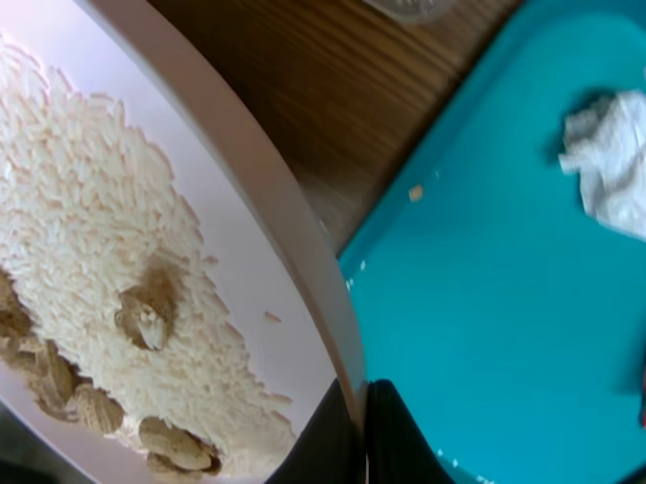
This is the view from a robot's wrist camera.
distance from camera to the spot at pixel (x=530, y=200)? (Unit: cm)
Somewhere near 22.7 centimeters.

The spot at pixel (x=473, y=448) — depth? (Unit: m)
Maybe 0.299 meters.

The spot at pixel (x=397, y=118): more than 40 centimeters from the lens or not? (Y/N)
N.

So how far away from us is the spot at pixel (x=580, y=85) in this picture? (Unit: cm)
That's 20.1 centimeters.

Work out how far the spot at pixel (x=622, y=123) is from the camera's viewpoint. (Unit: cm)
It's about 18.0 centimeters away.

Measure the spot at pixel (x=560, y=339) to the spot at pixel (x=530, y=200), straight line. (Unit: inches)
approx 3.6 inches

